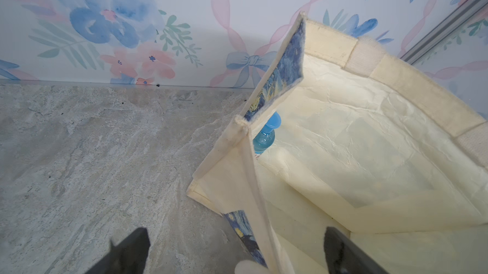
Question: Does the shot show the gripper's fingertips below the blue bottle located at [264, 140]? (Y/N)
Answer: Y.

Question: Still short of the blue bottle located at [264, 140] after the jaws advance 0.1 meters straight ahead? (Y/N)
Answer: Y

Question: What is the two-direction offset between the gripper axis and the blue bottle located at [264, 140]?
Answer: You'd move 4.2 centimeters right and 5.5 centimeters down.

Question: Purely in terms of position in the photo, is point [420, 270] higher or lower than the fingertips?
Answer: In the photo, point [420, 270] appears lower than the fingertips.

